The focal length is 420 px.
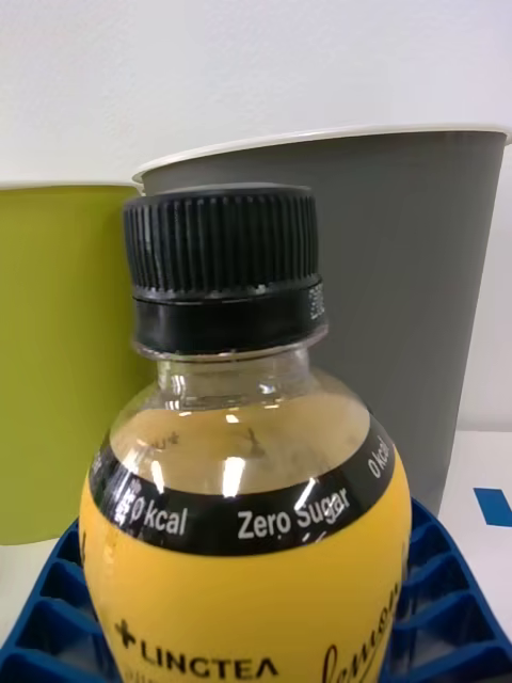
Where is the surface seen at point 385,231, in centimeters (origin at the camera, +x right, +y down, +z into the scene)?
(5.3, -4.5, 16.8)

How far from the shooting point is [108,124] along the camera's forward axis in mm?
345

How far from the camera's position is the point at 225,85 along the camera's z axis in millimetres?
319

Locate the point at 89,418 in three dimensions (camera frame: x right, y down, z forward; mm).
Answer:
(-111, 51, 279)

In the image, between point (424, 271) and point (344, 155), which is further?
point (424, 271)

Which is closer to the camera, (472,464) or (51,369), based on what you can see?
(51,369)

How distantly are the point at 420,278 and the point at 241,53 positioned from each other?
0.242 meters

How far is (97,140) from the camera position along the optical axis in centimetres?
35.1

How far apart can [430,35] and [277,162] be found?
8.84 inches

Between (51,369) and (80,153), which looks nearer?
(51,369)

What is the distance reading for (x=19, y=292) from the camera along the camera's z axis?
23.2 cm

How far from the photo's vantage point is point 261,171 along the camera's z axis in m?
0.159

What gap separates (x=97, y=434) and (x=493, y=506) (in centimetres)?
27.5

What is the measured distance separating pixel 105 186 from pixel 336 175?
154 mm

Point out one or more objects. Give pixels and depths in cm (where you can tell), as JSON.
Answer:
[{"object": "gray bin", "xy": [426, 267], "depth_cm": 18.0}, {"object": "light green bin", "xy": [53, 352], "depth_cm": 25.2}, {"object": "yellow bottle", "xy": [251, 503]}]

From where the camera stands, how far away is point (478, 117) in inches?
11.72

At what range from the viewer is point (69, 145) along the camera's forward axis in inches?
14.05

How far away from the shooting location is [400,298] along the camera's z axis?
182 mm
